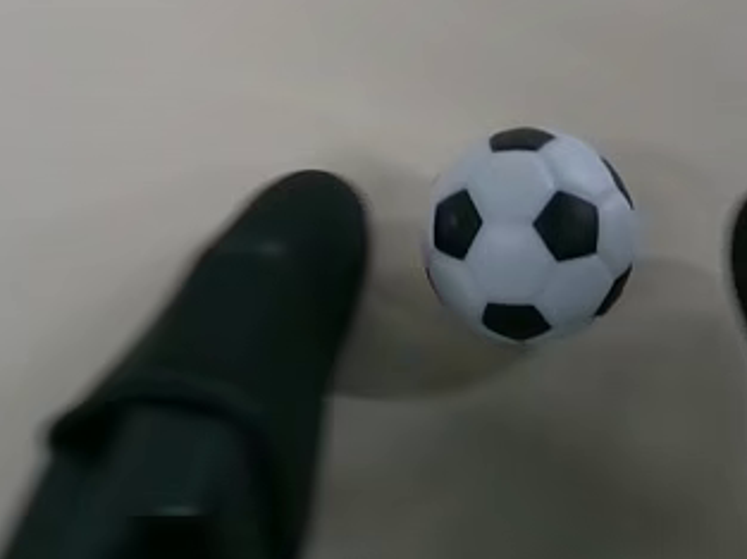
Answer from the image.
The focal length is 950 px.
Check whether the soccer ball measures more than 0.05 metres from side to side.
No
